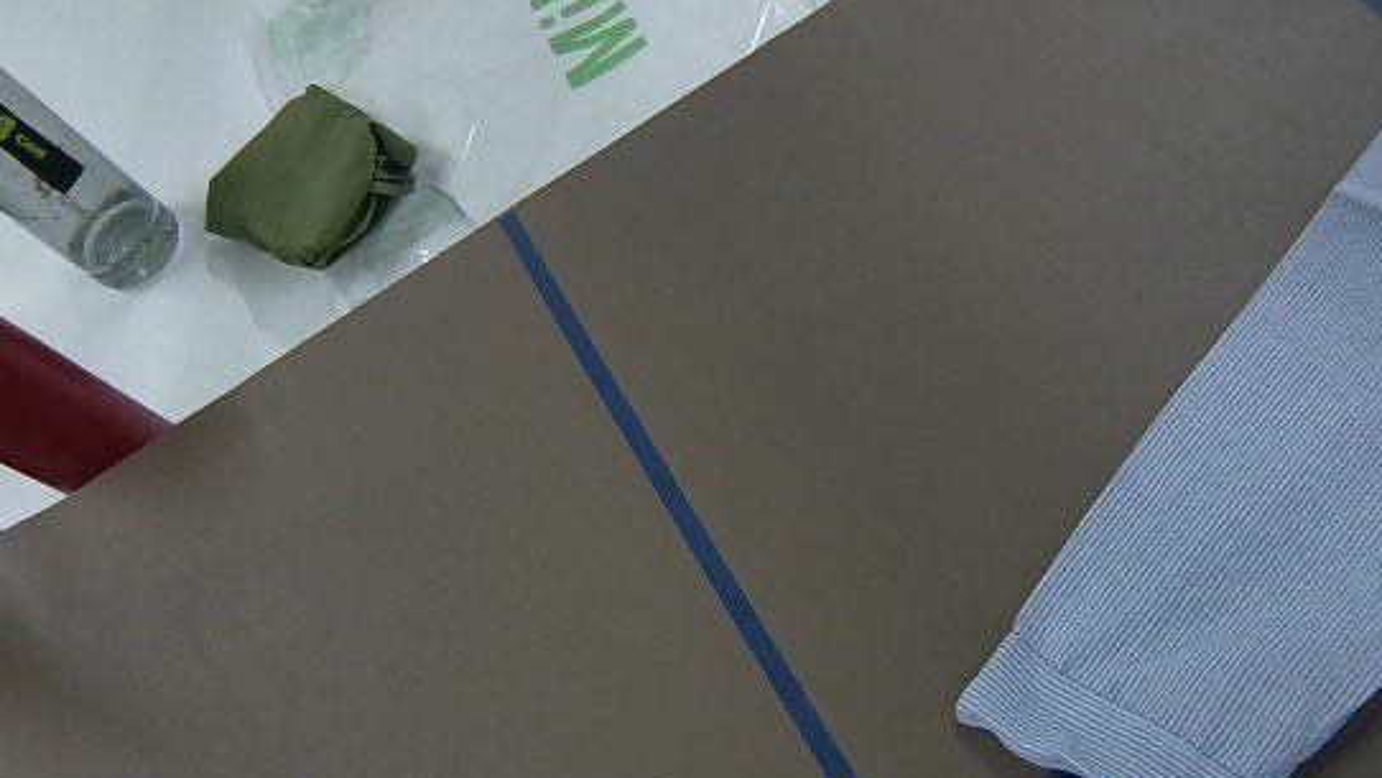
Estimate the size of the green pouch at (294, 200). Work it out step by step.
Physical size ≈ 10.9 cm
Edges: (249, 244), (374, 124)
Size in the image = √((374 - 249)² + (244 - 124)²) = 173 px
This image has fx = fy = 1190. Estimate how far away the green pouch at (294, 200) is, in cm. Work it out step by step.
Distance = focal length × physical size / size in the image = 1190 × 10.9 / 173 = 75.0 cm
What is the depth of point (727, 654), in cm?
49.4
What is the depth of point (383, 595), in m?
0.543
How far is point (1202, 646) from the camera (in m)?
0.445
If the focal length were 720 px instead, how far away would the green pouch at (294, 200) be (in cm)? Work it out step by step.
Distance = focal length × physical size / size in the image = 720 × 10.9 / 173 = 45.4 cm
